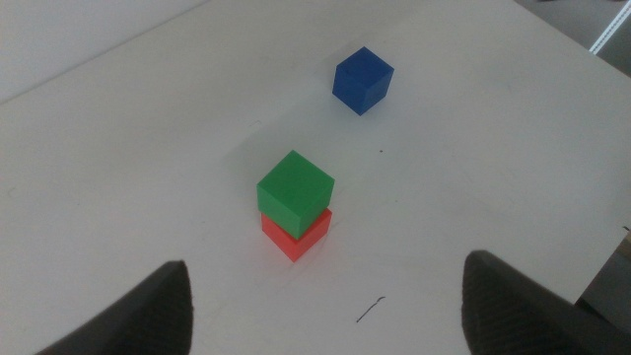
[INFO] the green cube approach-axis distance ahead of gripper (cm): 25.1
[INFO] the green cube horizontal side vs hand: left
